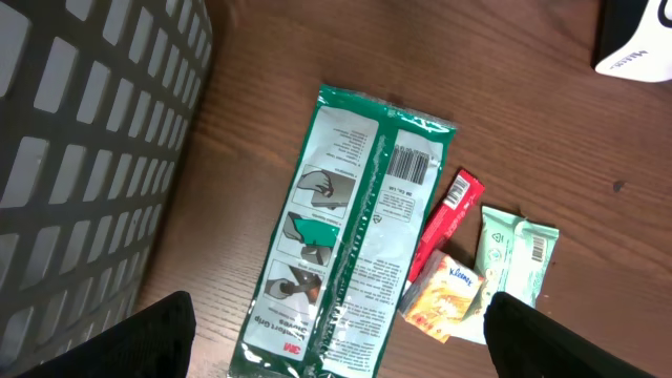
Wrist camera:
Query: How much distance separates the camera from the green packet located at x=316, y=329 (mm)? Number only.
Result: 319
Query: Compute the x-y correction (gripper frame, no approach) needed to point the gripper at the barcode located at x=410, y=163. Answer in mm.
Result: 69 to the right, 50 down
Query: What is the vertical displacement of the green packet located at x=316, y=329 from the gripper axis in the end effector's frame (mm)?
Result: 186 down
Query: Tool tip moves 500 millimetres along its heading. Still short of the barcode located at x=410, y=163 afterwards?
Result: No
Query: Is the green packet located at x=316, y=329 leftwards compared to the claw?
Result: Yes
